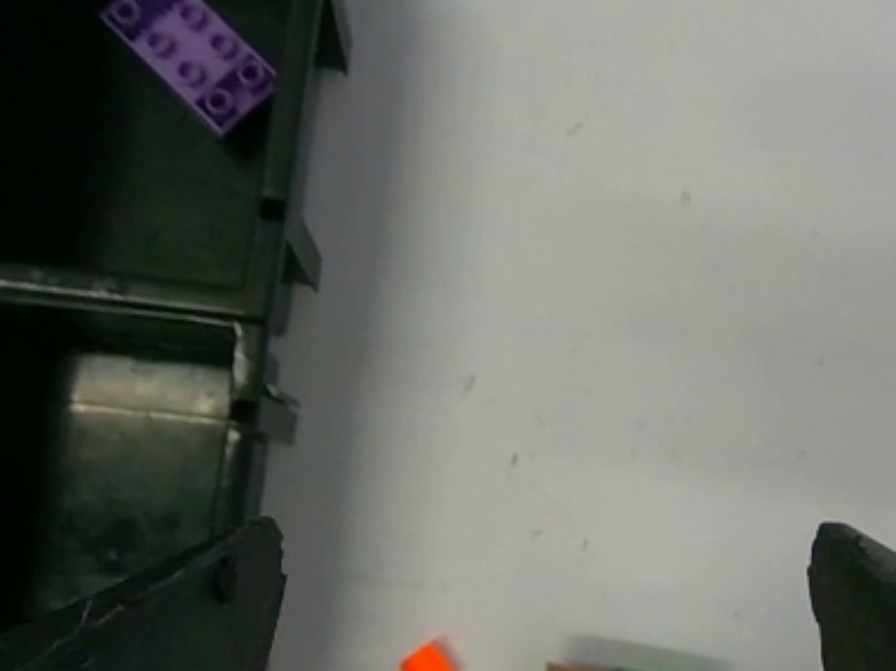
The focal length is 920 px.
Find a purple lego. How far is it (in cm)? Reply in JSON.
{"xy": [209, 66], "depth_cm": 34.1}
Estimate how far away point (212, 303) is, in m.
0.28
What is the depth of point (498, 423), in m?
0.37
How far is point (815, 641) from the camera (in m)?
0.39
